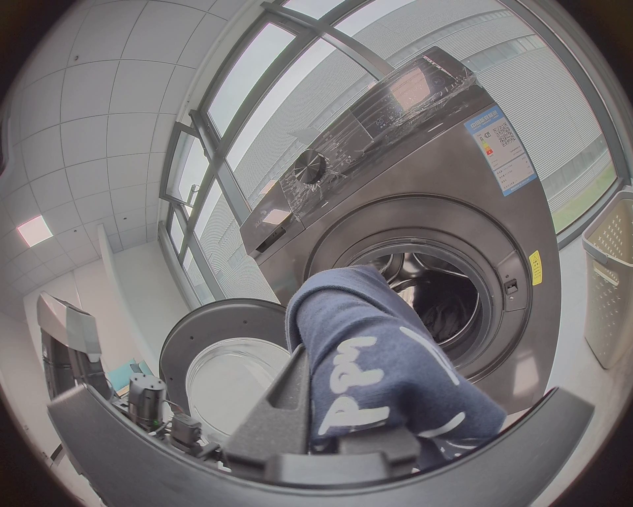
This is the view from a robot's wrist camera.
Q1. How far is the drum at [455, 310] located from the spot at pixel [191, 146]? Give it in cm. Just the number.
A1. 294.0

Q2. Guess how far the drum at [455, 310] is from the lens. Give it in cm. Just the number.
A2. 34.8

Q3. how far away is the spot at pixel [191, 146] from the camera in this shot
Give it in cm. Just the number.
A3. 175.1

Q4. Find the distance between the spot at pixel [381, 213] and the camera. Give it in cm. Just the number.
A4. 25.3

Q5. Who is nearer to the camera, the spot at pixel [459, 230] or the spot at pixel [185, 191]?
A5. spot at pixel [459, 230]

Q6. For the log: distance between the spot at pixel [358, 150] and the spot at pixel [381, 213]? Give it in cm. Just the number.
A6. 10.2

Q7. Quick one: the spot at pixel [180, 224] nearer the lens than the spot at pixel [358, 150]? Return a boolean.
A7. false

